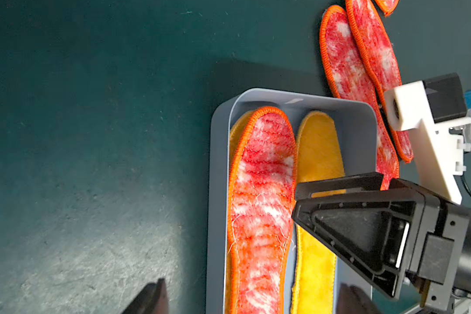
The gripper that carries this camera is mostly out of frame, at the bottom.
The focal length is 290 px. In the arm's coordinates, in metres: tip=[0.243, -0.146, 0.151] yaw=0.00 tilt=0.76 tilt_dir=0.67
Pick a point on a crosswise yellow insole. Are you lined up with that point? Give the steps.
Crosswise yellow insole: at (321, 161)
Where the gripper would land if lowered vertically: (135, 208)
Offset right in the picture ≈ 0.181 m
Offset up in the picture ≈ 0.020 m
Picture right, in the arm's axes = (cos(yaw), sin(yaw)) = (cos(0.00), sin(0.00)) = (1.000, 0.000)
Picture up, in the arm's axes = (-sin(yaw), cos(yaw)) = (0.000, 1.000)
Move = offset right * picture right + offset up * picture up = 0.181 * (1.000, 0.000) + 0.020 * (0.000, 1.000) = (0.181, 0.020) m
Goal = tip + move = (0.243, -0.146) + (0.181, 0.020) = (0.424, -0.126) m
Length of the move = sqrt(0.181^2 + 0.020^2) = 0.182 m
Lined up (within 0.02 m)? 0.182 >= 0.02, so no
